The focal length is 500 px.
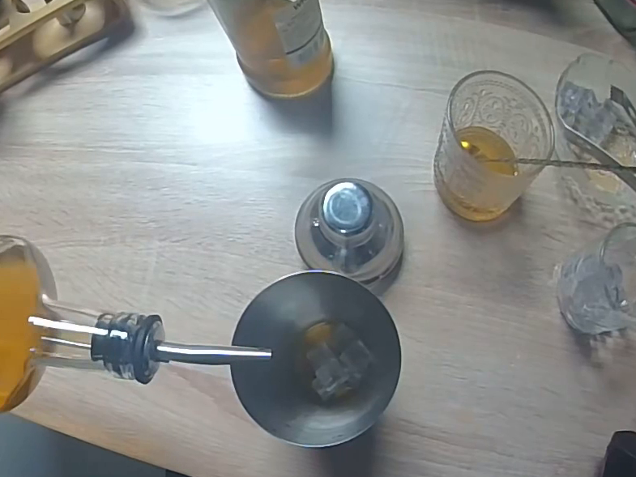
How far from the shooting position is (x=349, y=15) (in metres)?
0.457

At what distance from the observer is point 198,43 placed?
0.469 m

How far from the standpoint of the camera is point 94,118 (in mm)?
455

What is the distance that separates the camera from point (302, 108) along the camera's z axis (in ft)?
1.447

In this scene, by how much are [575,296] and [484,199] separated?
0.104 m

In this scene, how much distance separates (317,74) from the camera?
1.411 feet

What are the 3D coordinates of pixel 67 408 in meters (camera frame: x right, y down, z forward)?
(-0.219, 0.153, 0.385)

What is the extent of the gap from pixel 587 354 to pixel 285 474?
0.272 metres

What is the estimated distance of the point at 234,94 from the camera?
1.474ft

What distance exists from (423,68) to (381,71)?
4.0cm

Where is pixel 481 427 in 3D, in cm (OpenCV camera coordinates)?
(13.9, 13.7, 36.1)

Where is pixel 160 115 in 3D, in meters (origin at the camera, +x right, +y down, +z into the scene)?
(-0.143, -0.119, 0.449)

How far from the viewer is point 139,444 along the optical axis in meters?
0.375

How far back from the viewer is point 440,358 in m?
0.379

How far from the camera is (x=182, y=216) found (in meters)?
0.422
